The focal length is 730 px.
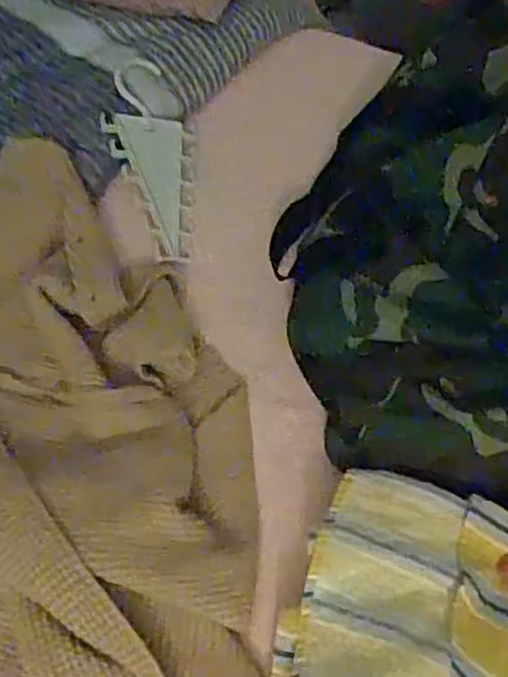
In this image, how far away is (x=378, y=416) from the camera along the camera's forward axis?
22.42 inches

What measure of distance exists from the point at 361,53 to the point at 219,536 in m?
0.63

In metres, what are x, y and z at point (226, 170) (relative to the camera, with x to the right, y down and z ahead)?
(-0.028, -0.176, 0.765)

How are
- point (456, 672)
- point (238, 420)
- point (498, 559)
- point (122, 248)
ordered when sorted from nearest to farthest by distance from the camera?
point (456, 672) → point (498, 559) → point (238, 420) → point (122, 248)

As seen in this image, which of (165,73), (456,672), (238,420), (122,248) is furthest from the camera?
(165,73)

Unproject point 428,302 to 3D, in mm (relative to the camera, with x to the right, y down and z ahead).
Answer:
(135, -28, 560)

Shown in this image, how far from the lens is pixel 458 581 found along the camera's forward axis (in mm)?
503

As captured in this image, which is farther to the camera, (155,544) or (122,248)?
(122,248)

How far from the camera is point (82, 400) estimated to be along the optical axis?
60.0cm

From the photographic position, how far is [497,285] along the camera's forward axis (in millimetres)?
577

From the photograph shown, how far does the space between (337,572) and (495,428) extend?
0.15m

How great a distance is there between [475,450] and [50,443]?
1.079ft

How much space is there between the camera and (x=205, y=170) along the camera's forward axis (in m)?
0.75

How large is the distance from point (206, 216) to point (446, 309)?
275 mm

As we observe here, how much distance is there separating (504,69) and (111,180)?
1.300 feet

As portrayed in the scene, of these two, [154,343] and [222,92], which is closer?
[154,343]

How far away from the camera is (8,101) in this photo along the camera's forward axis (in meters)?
0.77

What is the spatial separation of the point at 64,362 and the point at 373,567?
0.31m

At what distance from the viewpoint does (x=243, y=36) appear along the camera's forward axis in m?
0.85

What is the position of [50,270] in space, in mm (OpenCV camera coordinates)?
(-183, -61, 662)

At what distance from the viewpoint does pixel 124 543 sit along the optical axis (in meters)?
0.52

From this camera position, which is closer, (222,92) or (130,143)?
(130,143)

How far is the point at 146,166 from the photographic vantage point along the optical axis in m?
0.72
